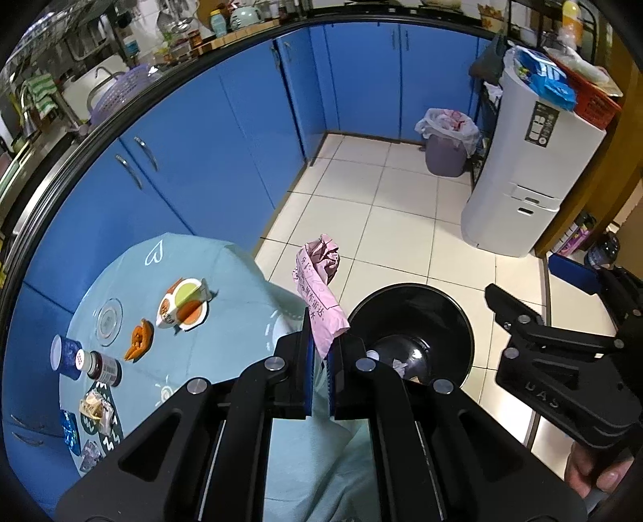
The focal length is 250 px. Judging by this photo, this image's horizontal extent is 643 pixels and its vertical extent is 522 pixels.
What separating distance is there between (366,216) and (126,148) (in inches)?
36.85

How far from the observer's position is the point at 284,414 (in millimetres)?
65

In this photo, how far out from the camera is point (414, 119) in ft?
3.731

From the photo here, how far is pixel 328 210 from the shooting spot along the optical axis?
1118 millimetres

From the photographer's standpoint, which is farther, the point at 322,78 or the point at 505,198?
the point at 322,78

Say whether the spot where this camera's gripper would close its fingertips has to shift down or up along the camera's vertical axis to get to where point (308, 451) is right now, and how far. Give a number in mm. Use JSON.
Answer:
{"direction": "down", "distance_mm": 145}

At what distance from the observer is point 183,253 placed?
0.333 m

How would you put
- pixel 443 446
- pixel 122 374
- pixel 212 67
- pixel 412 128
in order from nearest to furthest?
pixel 443 446 < pixel 122 374 < pixel 212 67 < pixel 412 128

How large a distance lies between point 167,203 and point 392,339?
0.680m

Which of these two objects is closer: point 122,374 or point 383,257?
point 122,374

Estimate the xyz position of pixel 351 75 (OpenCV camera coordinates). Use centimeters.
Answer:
(16.1, -95.8, 103.6)

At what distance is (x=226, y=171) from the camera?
74.0 cm

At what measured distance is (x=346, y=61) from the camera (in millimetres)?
967

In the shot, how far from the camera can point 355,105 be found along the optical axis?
1201 millimetres

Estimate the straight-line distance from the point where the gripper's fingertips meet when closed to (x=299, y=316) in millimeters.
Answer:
248

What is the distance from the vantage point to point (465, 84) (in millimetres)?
826

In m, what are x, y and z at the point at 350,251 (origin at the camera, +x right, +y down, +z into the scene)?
(0.118, -0.027, 0.988)

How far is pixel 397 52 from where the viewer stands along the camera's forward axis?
2.717 feet

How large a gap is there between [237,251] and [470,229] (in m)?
0.928

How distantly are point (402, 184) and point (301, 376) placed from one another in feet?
3.996

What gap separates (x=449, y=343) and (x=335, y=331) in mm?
436

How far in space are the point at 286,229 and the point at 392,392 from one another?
106.0cm

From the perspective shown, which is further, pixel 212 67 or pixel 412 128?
pixel 412 128

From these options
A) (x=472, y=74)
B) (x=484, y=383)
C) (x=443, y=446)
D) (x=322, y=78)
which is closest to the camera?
(x=443, y=446)

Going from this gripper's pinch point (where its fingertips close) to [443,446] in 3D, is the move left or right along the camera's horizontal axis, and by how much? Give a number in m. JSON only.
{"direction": "right", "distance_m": 0.033}

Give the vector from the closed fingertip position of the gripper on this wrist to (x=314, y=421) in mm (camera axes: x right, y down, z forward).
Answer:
(-6, 118, 66)

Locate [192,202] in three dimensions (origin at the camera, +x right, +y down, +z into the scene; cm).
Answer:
(-37.2, -16.3, 64.0)
